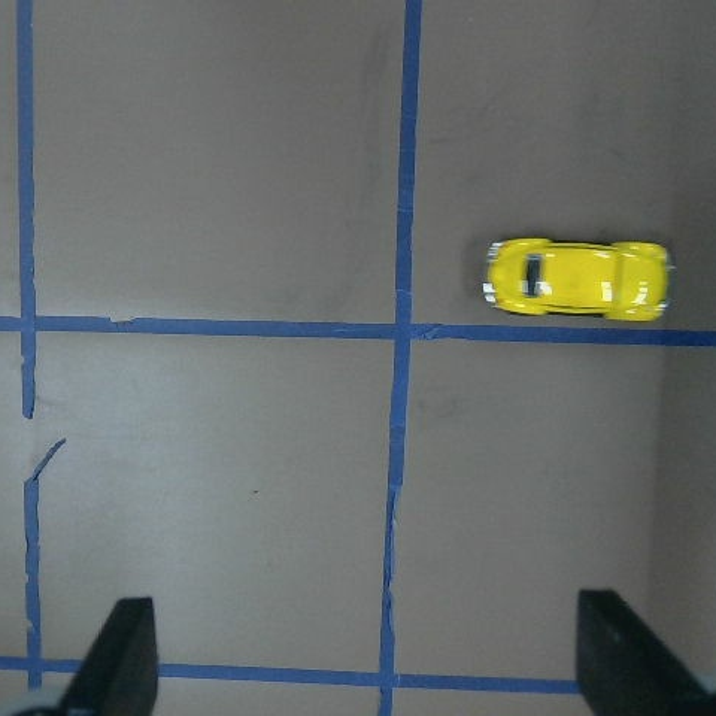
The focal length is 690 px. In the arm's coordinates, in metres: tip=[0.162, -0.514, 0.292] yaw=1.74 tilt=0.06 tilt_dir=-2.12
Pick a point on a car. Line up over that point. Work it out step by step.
Car: at (537, 276)
Spot straight below the gripper: (351, 422)
Offset right in the image ≈ 0.115 m
Offset up in the image ≈ 0.092 m
Image right, in the arm's axes = (cos(yaw), sin(yaw)) = (cos(1.74), sin(1.74)) = (-0.168, 0.986)
Image up, in the arm's axes = (-sin(yaw), cos(yaw)) = (-0.986, -0.168)
Move = offset right * image right + offset up * image up = 0.115 * (-0.168, 0.986) + 0.092 * (-0.986, -0.168) = (-0.110, 0.098) m
Target = tip + move = (0.162, -0.514) + (-0.110, 0.098) = (0.052, -0.416) m
Length of the move = sqrt((-0.110)^2 + 0.098^2) = 0.147 m
Lined up before the move (within 0.02 m)? 0.147 >= 0.02, so no
